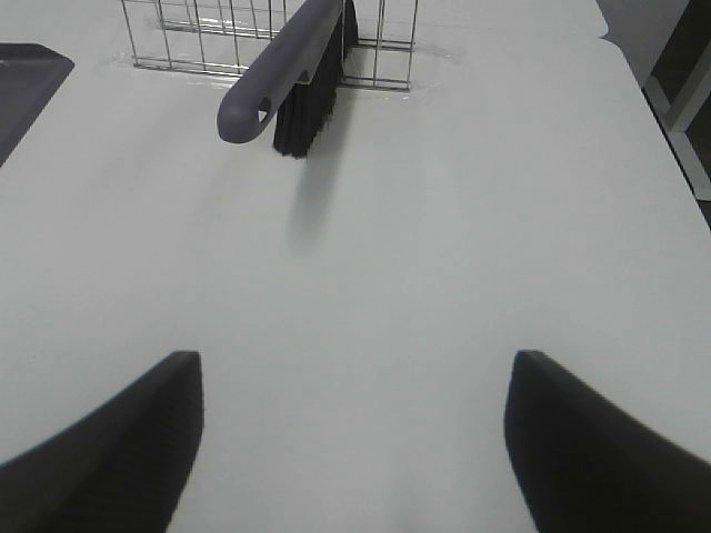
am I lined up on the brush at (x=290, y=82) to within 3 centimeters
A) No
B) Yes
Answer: A
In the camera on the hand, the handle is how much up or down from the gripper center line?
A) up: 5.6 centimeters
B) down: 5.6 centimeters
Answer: A
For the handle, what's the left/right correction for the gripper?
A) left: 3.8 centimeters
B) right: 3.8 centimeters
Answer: A
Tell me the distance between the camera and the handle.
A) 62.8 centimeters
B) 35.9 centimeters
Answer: B
